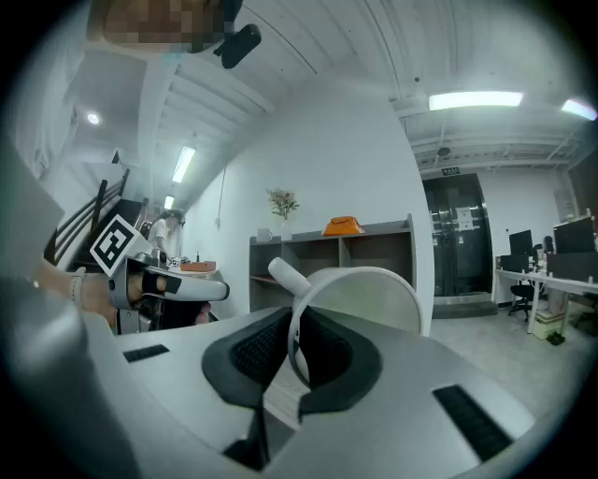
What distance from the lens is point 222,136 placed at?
183.3cm

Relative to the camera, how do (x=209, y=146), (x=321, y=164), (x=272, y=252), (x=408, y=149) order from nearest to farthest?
(x=408, y=149)
(x=321, y=164)
(x=272, y=252)
(x=209, y=146)

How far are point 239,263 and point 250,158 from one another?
1101mm

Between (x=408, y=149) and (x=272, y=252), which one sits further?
(x=272, y=252)

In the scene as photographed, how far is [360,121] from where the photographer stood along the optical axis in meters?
0.65

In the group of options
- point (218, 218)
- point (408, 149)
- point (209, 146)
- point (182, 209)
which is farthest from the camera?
point (182, 209)

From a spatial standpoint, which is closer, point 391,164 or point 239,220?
point 391,164

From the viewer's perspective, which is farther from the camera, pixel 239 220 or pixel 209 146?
pixel 209 146

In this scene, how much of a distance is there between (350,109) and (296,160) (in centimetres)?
50.1

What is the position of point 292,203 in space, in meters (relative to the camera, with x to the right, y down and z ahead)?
(-0.037, -0.190, 0.782)

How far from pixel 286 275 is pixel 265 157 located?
4.452 feet

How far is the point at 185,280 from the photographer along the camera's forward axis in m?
0.14

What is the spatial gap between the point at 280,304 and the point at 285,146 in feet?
3.90

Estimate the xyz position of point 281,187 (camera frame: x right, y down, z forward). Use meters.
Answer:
(-0.128, -0.356, 0.978)

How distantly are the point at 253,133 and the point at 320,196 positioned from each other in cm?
142.2

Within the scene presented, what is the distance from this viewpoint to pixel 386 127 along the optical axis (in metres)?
0.56

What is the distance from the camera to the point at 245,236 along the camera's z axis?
1241mm

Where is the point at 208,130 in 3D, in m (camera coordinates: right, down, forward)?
(-1.401, -1.649, 1.648)

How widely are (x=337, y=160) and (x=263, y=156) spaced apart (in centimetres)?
82.3

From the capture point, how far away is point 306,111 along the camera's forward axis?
94.1 cm

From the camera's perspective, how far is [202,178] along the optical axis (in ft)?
8.82

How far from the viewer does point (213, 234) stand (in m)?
1.77

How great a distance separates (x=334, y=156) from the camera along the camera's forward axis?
74.0cm
